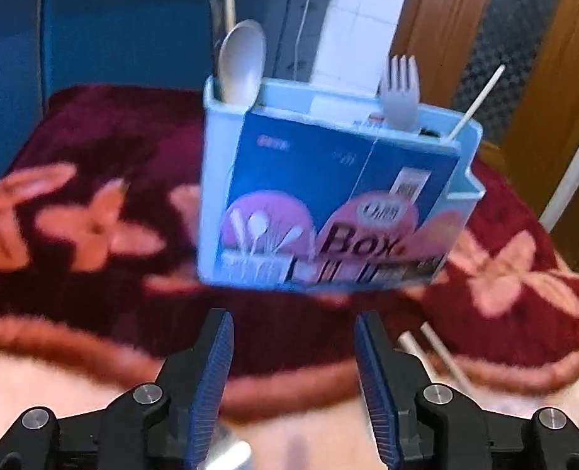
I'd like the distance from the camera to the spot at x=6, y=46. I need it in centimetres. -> 37.8
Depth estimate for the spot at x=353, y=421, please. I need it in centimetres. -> 19.0
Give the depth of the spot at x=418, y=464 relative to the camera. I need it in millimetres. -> 64
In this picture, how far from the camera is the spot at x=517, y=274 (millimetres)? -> 321
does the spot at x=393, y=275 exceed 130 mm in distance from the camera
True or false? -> True
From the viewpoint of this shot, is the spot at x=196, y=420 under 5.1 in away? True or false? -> True
